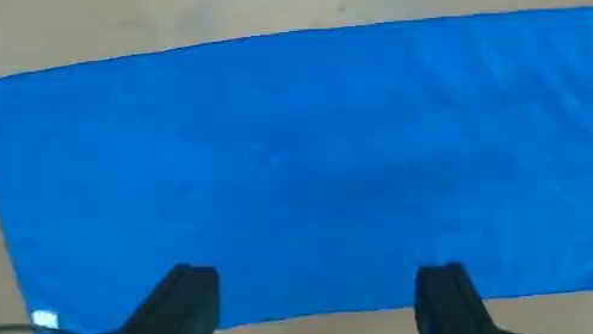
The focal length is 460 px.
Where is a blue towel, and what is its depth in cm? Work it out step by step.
Pixel: (317, 164)
Endpoints: (291, 32), (320, 312)
Size in the image = sqrt((320 - 291)^2 + (312 - 32)^2) = 281 px
Physical size: about 34.0 cm
Depth = focal length * physical size / size in the image = 460 * 34.0 / 281 = 55.7 cm
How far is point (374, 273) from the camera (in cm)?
56.1
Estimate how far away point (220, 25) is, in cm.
51.0
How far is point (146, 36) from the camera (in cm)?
51.2
